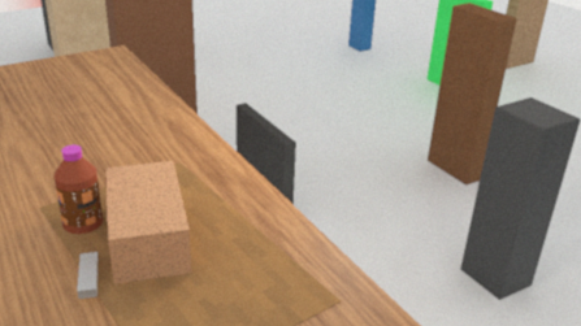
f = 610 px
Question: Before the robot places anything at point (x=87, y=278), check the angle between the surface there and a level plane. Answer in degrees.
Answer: 0°

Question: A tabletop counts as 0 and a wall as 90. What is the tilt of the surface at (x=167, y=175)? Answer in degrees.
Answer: 0°

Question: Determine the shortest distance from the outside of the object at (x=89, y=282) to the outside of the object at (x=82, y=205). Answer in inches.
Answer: 2.9 inches

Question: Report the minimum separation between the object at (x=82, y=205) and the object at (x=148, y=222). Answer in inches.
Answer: 0.5 inches

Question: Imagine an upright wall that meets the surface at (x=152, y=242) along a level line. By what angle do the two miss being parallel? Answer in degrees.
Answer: 0°

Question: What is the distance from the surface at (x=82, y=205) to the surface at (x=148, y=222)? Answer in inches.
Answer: 5.9 inches

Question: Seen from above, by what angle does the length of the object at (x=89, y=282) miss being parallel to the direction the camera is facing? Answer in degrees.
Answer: 15°

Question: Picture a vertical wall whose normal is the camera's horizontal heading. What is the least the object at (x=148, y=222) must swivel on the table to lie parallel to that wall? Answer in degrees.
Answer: 74°

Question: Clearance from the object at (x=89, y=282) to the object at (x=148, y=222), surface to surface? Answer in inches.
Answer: 0.9 inches

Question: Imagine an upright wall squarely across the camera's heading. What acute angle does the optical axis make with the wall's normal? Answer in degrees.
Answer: 30°

